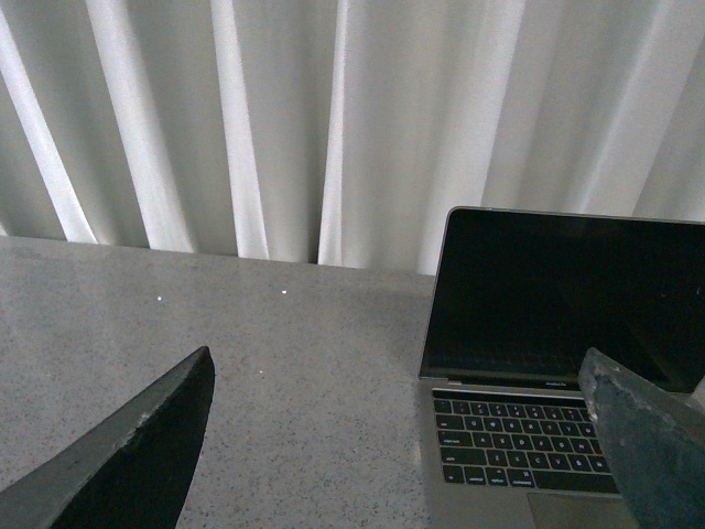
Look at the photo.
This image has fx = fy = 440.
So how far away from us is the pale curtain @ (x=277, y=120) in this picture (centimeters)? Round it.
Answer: 56
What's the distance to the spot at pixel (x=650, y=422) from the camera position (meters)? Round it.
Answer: 0.08
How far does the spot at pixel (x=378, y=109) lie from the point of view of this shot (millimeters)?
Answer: 549
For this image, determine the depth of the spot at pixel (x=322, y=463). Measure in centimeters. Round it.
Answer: 39
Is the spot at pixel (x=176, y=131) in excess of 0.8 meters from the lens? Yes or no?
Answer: no
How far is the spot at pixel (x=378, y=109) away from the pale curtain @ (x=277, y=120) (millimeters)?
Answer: 129
